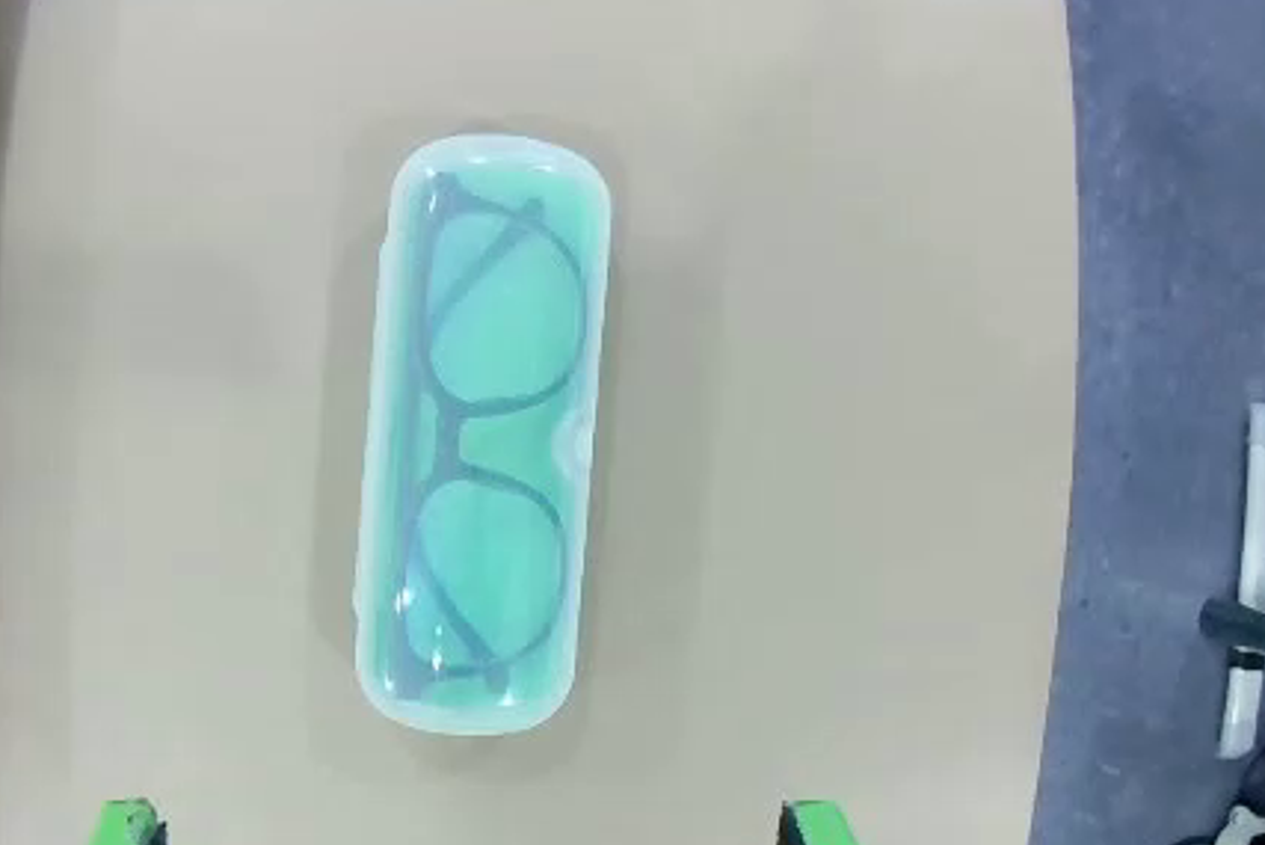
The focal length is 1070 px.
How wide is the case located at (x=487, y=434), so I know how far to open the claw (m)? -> 0.061 metres
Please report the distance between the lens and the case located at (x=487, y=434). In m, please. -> 0.280 metres
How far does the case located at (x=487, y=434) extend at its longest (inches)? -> 6.5 inches
